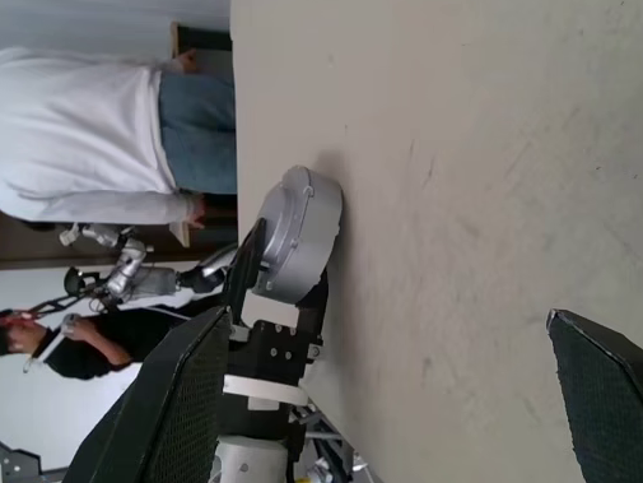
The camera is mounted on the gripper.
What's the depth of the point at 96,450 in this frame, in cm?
around 6.6 cm
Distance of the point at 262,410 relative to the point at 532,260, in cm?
around 17.7 cm
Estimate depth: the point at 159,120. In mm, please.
around 1065 mm
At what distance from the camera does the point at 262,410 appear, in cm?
around 28.1 cm
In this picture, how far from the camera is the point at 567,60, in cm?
around 15.3 cm
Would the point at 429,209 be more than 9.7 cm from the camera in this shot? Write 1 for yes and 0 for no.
1
